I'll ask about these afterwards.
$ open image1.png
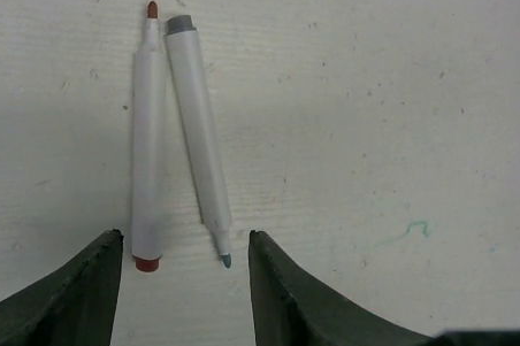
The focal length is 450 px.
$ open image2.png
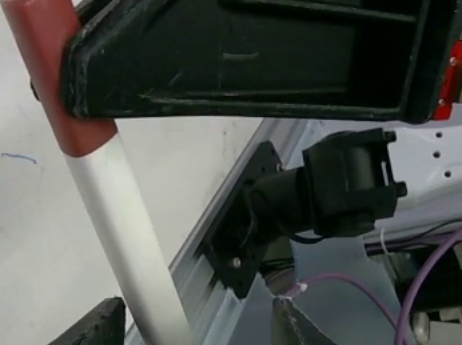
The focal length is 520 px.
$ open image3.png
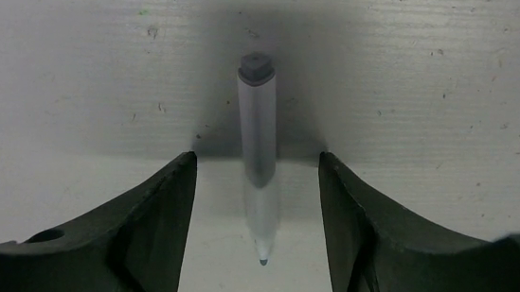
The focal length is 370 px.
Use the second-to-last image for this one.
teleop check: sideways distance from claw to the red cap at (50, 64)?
left: 2.4 cm
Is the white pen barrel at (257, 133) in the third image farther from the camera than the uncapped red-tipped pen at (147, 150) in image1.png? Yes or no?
no
